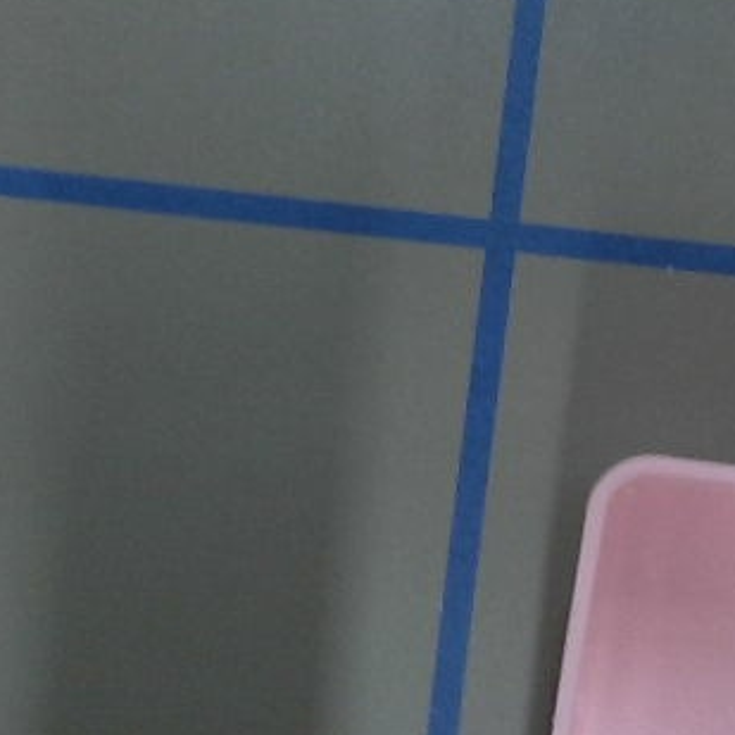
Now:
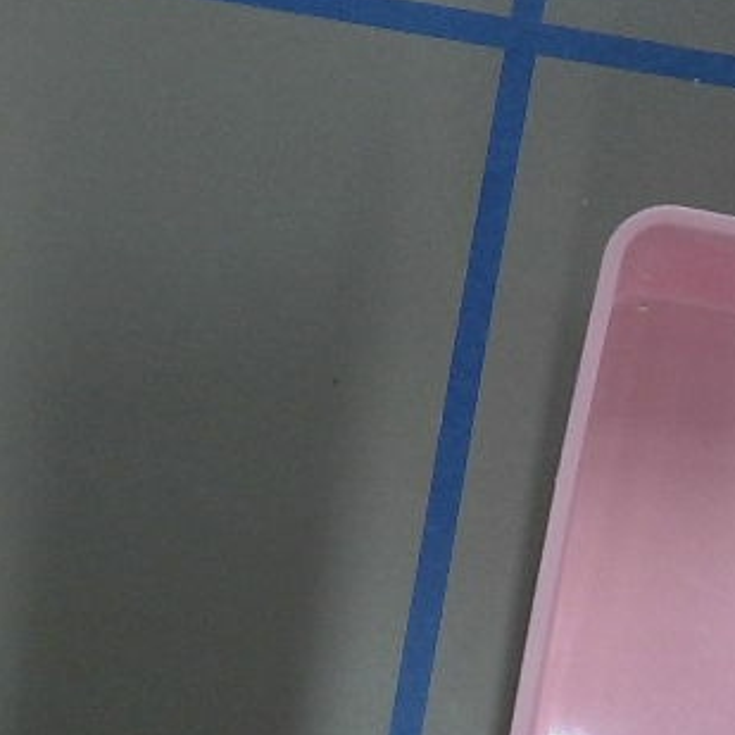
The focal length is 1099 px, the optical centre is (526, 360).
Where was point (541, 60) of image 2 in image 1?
[521, 258]
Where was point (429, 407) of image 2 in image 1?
[431, 597]
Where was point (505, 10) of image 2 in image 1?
[484, 213]
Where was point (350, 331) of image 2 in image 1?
[351, 528]
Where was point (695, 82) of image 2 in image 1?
[669, 270]
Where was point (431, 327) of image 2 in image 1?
[429, 519]
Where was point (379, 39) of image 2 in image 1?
[364, 246]
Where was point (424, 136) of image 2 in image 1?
[412, 337]
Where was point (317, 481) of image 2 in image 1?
[327, 674]
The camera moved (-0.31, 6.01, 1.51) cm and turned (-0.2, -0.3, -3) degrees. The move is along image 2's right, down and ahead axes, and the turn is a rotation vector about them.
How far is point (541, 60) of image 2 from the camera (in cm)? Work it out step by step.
Same point in image 1: (521, 258)
Lens distortion: small
Corrected for the turn = (521, 258) rotated by (0.2, 0.3, 3) degrees = (532, 254)
Parallax in y = 254 - 60 = 194 px
Pixels from centre = 254 - 360 = -106 px
Depth = (focal length · move down - pixels from centre · move ahead) / parallax = (1099 · 6.01 - (-106) · 1.51) / 194 = (6604.99 - (-160.06)) / 194 = 6765.05 / 194 = 34.9 cm
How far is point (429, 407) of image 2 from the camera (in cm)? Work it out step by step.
Same point in image 1: (431, 597)
Lens distortion: small
Corrected for the turn = (431, 597) rotated by (0.2, 0.3, 3) degrees = (425, 588)
Parallax in y = 588 - 407 = 181 px
Pixels from centre = 588 - 360 = 228 px
Depth = (focal length · move down - pixels from centre · move ahead) / parallax = (1099 · 6.01 - 228 · 1.51) / 181 = (6604.99 - 344.28) / 181 = 6260.71 / 181 = 34.6 cm
